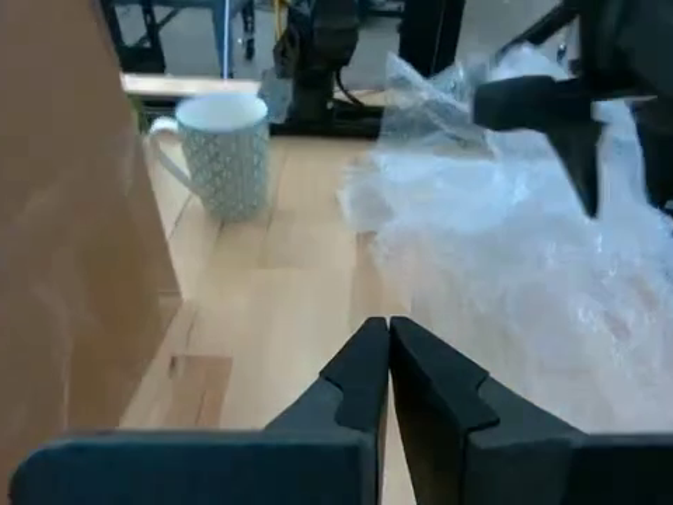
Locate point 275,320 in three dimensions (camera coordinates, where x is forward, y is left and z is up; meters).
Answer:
(0.380, 0.051, -0.057)

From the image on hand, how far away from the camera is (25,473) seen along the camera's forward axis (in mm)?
36

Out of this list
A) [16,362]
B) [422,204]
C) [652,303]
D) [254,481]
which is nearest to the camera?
[254,481]

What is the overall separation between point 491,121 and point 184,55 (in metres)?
2.711

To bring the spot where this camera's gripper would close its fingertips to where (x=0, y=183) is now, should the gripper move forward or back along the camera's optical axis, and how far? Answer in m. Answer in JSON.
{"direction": "forward", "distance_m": 0.081}

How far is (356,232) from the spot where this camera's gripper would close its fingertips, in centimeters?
36.7

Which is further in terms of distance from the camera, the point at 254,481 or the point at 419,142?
the point at 419,142

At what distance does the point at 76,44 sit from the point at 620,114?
1.049 ft

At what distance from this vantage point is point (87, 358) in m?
0.267

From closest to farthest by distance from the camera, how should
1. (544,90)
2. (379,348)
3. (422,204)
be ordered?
(379,348)
(544,90)
(422,204)

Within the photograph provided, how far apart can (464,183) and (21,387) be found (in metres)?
0.455

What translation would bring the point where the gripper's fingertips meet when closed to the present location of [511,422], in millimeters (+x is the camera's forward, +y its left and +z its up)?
(-51, -10, -2)

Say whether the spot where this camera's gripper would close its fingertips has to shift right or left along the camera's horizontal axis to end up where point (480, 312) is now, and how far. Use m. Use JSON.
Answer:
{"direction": "right", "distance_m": 0.113}

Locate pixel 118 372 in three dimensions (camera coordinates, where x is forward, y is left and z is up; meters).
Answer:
(0.303, 0.145, -0.080)

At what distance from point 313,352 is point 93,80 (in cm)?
23.3

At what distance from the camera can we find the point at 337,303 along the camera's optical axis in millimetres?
397

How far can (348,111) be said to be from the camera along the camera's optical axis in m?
0.645

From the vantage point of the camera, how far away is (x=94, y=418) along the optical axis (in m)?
0.279

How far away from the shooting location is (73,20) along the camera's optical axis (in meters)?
0.228

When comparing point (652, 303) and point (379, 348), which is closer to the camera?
point (379, 348)

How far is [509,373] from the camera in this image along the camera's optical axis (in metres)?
0.346

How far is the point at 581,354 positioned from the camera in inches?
14.17

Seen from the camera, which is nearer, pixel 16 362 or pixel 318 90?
pixel 16 362

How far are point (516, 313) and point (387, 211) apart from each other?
6.90 inches

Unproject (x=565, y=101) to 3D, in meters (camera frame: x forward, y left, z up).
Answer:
(0.296, -0.152, 0.100)

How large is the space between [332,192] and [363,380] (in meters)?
0.466

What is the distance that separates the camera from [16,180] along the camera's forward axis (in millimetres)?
199
